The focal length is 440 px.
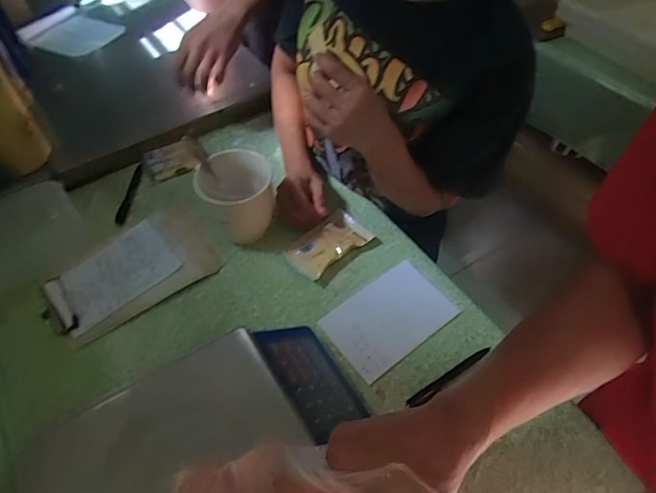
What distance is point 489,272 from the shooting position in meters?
1.524

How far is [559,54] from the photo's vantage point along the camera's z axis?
1046mm

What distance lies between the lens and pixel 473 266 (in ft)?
5.021

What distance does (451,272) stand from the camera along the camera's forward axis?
1622mm

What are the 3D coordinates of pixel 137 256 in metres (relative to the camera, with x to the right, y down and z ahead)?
(-0.268, 0.015, 0.618)

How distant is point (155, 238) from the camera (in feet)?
2.075

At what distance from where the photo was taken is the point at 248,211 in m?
0.602

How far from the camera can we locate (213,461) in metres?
0.384

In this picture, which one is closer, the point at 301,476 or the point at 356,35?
the point at 301,476

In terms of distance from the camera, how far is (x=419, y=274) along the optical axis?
24.78 inches

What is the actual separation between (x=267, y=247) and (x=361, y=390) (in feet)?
0.819

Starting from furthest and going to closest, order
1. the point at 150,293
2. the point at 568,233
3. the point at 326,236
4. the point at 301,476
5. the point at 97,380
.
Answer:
the point at 568,233, the point at 326,236, the point at 150,293, the point at 97,380, the point at 301,476

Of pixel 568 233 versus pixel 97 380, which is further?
pixel 568 233

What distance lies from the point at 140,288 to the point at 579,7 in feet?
3.730

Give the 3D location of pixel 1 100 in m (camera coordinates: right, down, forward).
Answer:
(-0.447, -0.199, 0.598)

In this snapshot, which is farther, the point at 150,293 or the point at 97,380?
the point at 150,293

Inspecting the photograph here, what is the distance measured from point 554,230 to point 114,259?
138.5cm

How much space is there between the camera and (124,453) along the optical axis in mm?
377

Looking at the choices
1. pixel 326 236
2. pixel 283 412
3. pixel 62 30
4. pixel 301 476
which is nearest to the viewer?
pixel 301 476

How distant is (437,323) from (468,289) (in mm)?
1018

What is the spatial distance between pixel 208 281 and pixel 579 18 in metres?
1.046

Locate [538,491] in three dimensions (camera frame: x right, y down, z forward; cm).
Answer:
(22.5, 26.3, 46.9)

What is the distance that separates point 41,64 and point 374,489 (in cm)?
91.9
